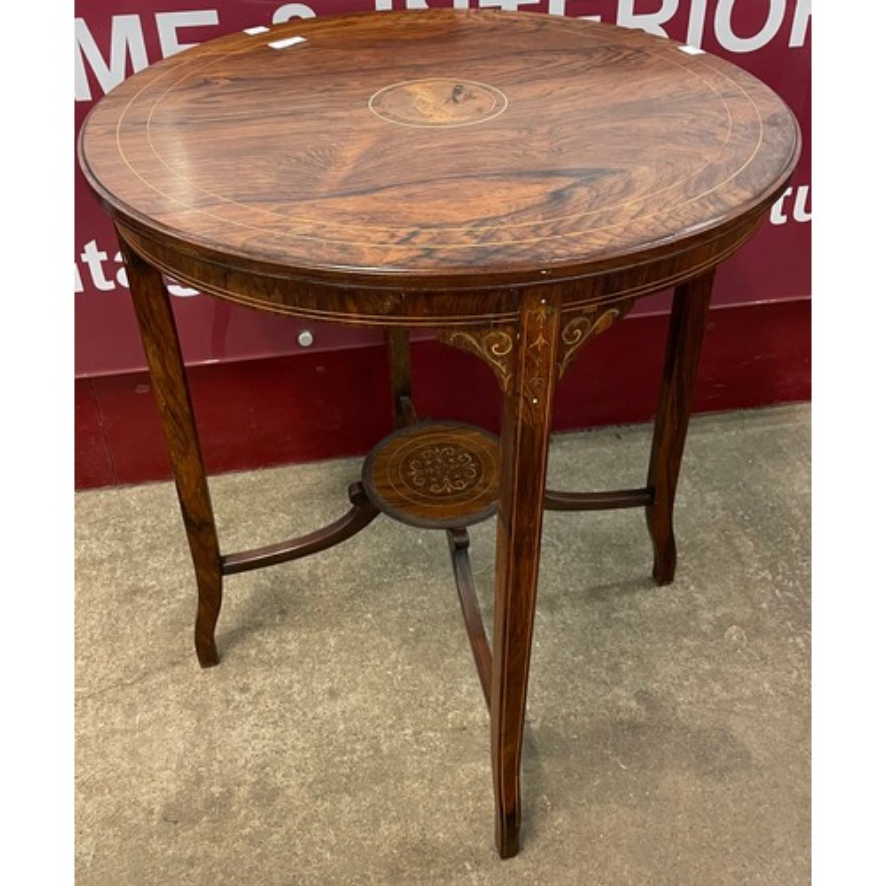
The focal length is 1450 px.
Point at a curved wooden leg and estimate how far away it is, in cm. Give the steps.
Location: (521, 550)
Opposite edges: (500, 853), (537, 295)
Size in the image = sqrt((537 - 500)**2 + (853 - 295)**2) = 559 px
Real size ~ 56.9 cm
Depth = focal length * real size / size in the image = 1450 * 56.9 / 559 = 147.6 cm
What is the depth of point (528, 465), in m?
1.426
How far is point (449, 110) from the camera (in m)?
1.595
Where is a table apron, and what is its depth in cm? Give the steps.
Location: (424, 303)
Opposite edges: (126, 245), (759, 224)
Size in the image = sqrt((759 - 126)**2 + (245 - 224)**2) = 633 px
Real size ~ 59.2 cm
Depth = focal length * real size / size in the image = 1450 * 59.2 / 633 = 135.6 cm
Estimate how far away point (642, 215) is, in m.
1.373
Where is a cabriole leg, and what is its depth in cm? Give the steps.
Location: (181, 443)
Opposite edges: (121, 238), (217, 663)
Size in the image = sqrt((217 - 121)**2 + (663 - 238)**2) = 436 px
Real size ~ 52.0 cm
Depth = focal length * real size / size in the image = 1450 * 52.0 / 436 = 172.9 cm
